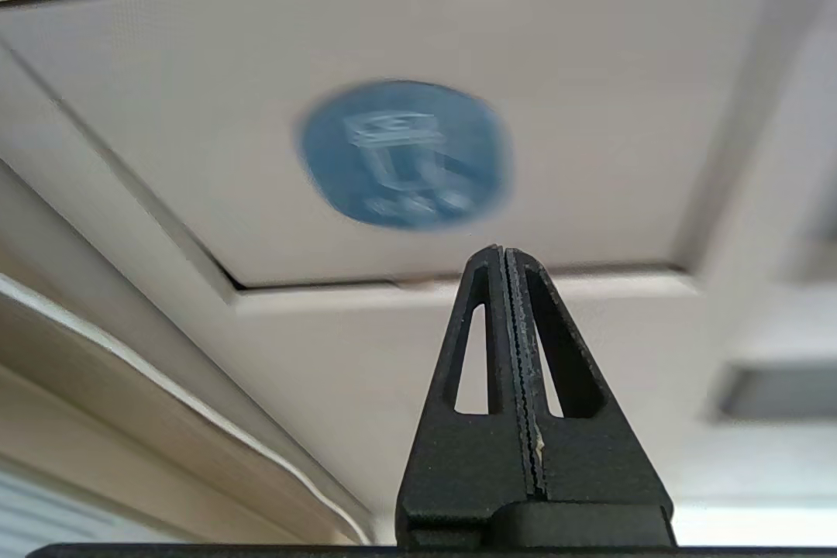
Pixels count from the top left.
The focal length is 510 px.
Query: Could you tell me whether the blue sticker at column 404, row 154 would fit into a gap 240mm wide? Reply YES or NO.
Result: YES.
